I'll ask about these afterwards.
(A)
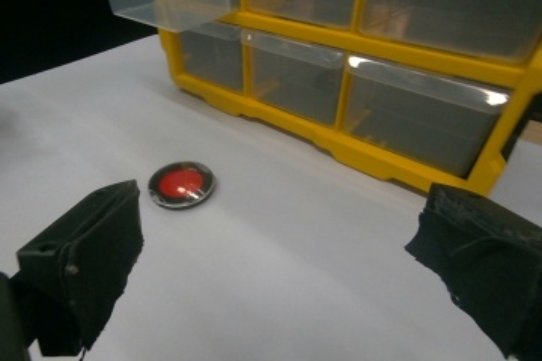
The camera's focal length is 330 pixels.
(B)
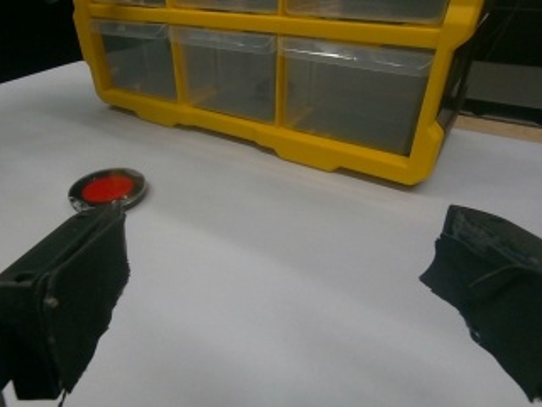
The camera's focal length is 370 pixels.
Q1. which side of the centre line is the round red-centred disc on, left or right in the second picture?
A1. left

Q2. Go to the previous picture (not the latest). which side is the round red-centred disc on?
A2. left

